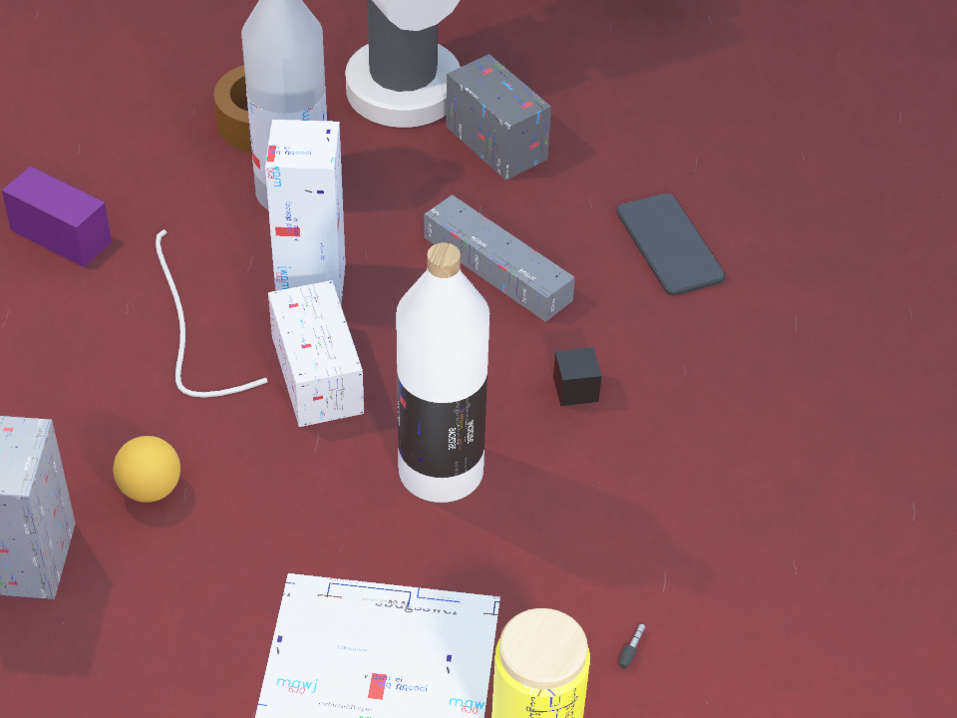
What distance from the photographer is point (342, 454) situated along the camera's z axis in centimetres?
194.7

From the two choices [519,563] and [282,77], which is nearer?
[519,563]

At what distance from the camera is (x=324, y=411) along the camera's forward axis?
1.963m

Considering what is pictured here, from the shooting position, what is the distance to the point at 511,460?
1947 millimetres

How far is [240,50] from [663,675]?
104.0 cm

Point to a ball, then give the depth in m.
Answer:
[147,469], 1.853 m

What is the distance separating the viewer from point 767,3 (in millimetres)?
2477

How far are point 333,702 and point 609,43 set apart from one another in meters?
1.031

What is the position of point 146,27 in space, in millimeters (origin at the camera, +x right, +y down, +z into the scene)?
(-428, -427, 2413)

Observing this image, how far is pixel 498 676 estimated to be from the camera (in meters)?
1.625

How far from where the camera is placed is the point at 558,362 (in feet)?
6.509

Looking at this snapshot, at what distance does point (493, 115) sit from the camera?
2.186 meters

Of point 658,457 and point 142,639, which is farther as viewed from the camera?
point 658,457

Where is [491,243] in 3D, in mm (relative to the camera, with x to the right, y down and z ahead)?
(15, -129, 2105)

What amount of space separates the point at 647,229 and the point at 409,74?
35.4 cm

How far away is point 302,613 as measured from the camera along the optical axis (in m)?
1.813

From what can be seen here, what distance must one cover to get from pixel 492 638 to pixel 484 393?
23.7 cm

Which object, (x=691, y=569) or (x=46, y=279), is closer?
(x=691, y=569)
